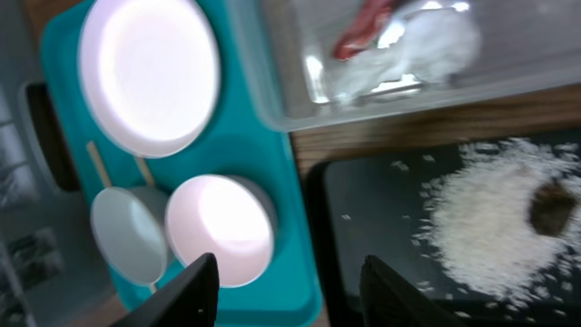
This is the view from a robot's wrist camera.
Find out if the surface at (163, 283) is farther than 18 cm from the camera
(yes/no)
Yes.
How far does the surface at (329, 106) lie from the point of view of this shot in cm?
Estimated at 27.8 cm.
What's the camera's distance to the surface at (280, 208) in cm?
Looks like 31.9 cm.
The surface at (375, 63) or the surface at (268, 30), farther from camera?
The surface at (268, 30) is further away.
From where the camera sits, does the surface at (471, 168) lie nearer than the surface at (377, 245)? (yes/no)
Yes.
